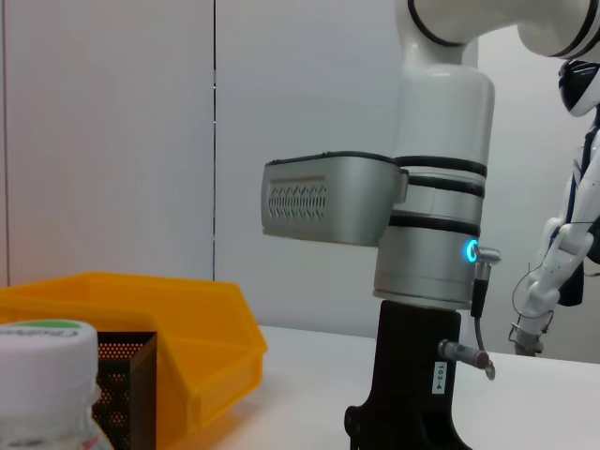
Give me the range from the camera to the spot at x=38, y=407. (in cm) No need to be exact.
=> Its depth is about 14 cm.
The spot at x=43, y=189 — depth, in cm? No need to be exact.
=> Maybe 59 cm.
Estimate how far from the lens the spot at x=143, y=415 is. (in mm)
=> It's roughly 390 mm from the lens.
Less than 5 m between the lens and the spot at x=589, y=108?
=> yes
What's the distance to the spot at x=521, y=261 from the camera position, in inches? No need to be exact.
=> Around 92 in.
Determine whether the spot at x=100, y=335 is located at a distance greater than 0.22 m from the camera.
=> yes
